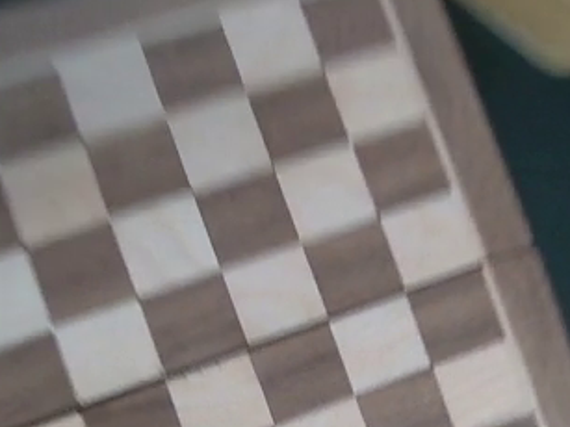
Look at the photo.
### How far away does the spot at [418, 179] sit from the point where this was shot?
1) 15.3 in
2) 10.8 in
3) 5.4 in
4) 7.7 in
2

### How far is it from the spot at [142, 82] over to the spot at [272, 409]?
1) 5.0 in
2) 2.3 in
1

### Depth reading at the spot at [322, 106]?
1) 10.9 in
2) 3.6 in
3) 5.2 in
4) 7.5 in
1

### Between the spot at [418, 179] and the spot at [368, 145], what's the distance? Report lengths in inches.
0.9 in

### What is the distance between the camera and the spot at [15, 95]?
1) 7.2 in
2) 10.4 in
2

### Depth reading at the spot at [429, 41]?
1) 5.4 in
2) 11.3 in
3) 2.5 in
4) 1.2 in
2

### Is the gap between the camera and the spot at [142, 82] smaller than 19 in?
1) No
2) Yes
2

